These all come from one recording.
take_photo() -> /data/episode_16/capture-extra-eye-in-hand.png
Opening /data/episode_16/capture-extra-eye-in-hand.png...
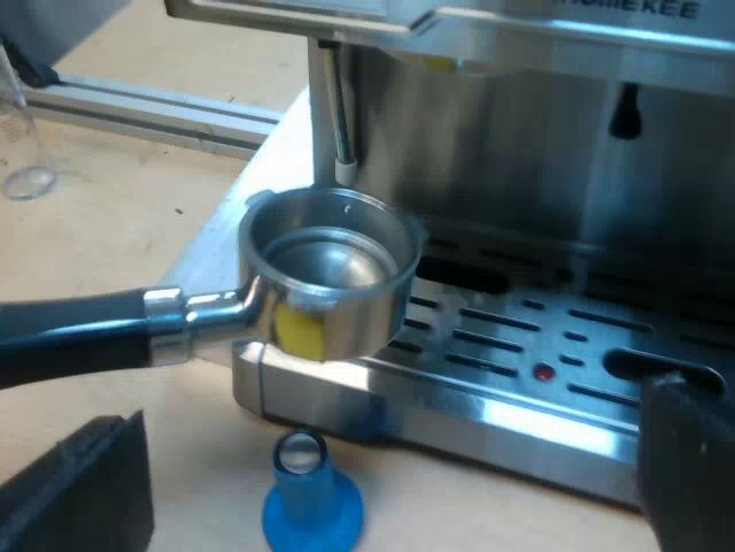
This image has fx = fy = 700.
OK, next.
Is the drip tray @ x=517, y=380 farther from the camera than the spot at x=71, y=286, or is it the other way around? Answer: the spot at x=71, y=286
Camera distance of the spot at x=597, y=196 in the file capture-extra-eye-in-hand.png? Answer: 380 mm
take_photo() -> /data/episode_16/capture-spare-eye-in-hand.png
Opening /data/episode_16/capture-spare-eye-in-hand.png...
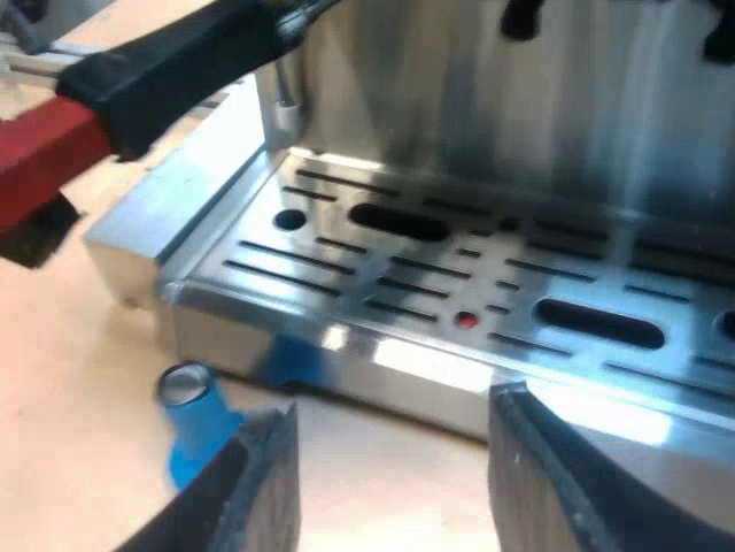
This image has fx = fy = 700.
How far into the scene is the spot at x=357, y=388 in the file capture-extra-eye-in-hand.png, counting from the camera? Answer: 349 mm
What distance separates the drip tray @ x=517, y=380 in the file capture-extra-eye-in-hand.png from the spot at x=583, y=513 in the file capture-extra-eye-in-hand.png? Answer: 76 mm
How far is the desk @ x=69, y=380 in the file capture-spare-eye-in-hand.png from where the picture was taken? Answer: 382 mm
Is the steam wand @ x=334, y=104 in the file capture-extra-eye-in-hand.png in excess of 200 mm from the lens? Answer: yes
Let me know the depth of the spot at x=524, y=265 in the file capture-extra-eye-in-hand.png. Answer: 394 mm
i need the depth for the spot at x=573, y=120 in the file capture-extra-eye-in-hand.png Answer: 355 mm
